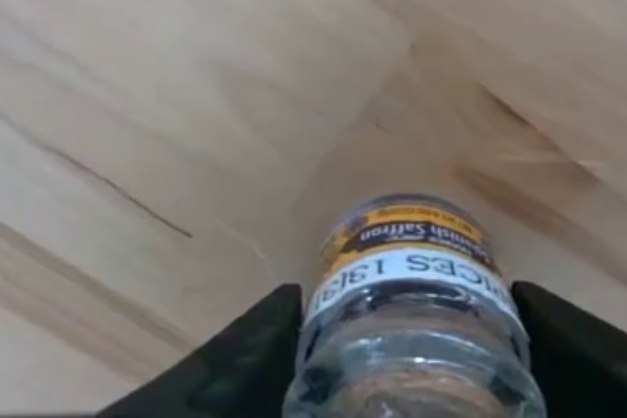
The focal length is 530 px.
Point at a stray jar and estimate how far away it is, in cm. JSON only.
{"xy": [417, 407], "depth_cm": 6.9}
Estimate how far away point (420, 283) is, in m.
0.080
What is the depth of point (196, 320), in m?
0.131
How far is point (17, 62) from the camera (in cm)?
10.7
